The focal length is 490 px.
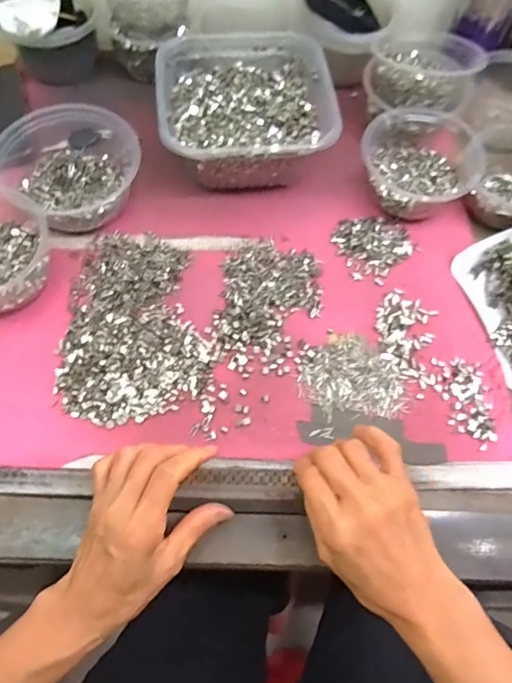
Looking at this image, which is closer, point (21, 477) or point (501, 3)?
point (21, 477)

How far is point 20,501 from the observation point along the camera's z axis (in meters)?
0.384

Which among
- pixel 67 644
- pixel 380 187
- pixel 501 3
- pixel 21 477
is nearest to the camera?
pixel 67 644

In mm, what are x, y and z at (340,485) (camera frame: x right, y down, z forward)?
(56, 96, 326)

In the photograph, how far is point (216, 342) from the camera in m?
0.439

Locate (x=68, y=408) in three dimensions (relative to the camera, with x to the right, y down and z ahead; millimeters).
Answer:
(-157, 56, 406)

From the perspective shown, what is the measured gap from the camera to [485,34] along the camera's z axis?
0.576 metres

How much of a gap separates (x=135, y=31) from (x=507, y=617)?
1224 millimetres

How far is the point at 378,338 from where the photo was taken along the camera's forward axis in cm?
44.9

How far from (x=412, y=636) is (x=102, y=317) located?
34.2 cm

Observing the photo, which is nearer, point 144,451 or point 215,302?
point 144,451

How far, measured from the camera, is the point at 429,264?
1.596ft

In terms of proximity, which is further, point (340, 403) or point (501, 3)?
point (501, 3)

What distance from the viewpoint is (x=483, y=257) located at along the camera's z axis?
0.481 m

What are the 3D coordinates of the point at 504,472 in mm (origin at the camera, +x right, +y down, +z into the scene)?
(206, 108, 402)

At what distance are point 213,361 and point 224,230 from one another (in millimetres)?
163

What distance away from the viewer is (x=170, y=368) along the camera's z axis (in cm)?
42.4

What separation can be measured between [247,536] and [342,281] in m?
0.248

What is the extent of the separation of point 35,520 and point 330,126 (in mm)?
434

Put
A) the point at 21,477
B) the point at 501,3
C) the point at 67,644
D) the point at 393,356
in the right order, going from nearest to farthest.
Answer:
the point at 67,644 → the point at 21,477 → the point at 393,356 → the point at 501,3

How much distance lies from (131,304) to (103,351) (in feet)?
0.185

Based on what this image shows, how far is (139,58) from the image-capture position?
21.99 inches

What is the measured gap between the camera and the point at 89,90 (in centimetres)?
60.1
